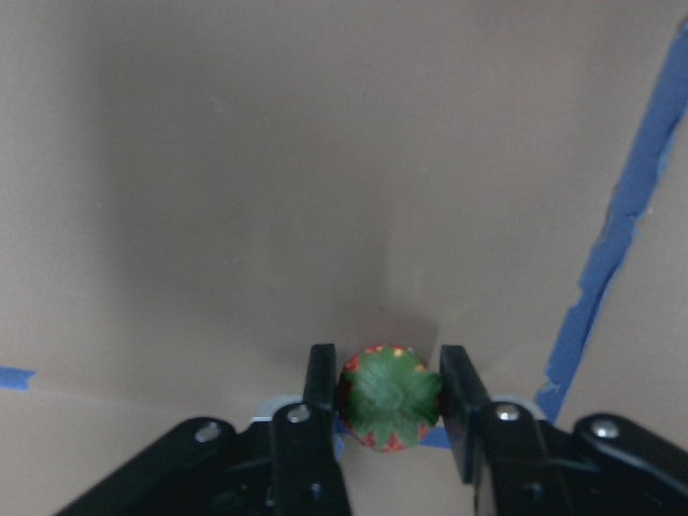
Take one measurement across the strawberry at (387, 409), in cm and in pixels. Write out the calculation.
Real span: about 3.0 cm
Endpoints: (383, 452), (394, 346)
Span in pixels = sqrt((394 - 383)^2 + (452 - 346)^2) = 107 px
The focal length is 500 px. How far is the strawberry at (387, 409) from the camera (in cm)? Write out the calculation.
Distance = focal length * real span / span in pixels = 500 * 3.0 / 107 = 14.0 cm
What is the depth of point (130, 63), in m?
0.127
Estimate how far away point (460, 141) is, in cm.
13.1
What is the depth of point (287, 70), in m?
0.126
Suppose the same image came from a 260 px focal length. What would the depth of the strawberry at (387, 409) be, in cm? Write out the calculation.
Distance = focal length * real span / span in pixels = 260 * 3.0 / 107 = 7.3 cm
